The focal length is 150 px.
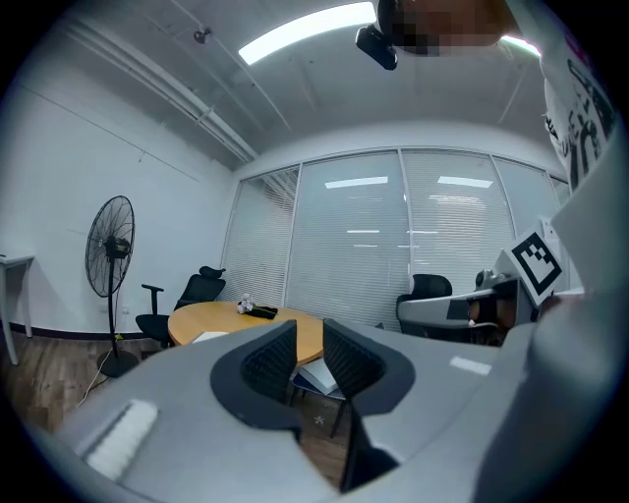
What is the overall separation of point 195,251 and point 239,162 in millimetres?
1720

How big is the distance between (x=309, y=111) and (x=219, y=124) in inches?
55.73

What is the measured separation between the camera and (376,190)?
1.282 metres

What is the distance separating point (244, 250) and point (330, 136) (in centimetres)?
185.5

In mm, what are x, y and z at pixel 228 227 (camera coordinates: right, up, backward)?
(-1181, 282, -1993)

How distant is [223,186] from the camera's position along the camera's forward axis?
6.897ft

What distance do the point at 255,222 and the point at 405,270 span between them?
172.4 cm

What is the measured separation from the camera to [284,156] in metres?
1.872

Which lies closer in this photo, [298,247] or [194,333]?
[194,333]

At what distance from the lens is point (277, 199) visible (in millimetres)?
1748

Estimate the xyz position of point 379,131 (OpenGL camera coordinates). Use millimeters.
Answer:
(841, 1385, -1399)

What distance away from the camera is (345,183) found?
4.695 feet

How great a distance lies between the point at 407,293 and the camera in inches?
39.65

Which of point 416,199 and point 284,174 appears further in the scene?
point 284,174

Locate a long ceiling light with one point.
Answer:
[306, 30]

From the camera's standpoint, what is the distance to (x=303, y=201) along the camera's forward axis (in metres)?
1.582

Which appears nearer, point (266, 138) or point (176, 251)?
point (176, 251)

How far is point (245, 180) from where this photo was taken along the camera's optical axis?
2132 millimetres
